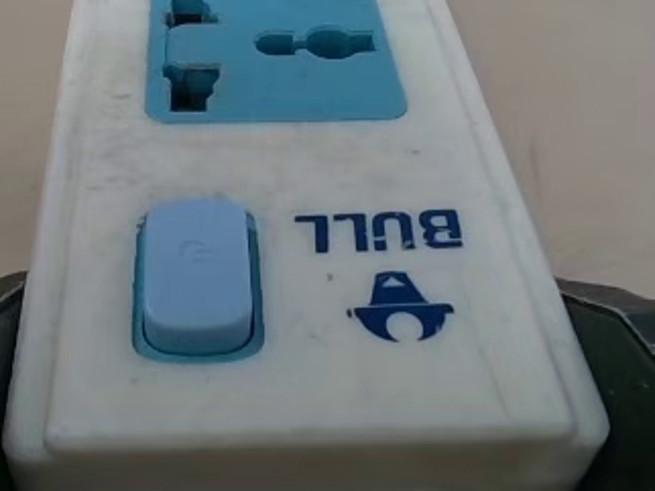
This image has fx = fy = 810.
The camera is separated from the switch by 8 cm.
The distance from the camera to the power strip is 7 cm.
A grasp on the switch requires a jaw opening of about 1 cm.
